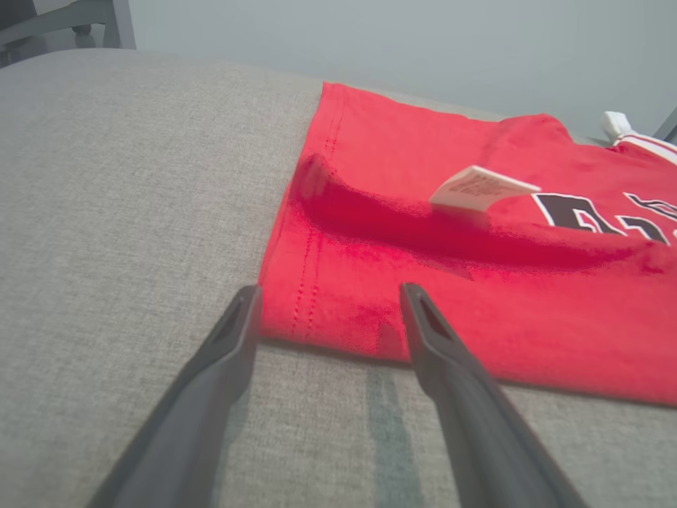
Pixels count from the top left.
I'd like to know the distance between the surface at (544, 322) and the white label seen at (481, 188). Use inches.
~2.3 in.
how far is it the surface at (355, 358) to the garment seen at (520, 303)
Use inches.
~2.8 in.
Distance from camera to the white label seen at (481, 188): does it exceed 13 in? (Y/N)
N.
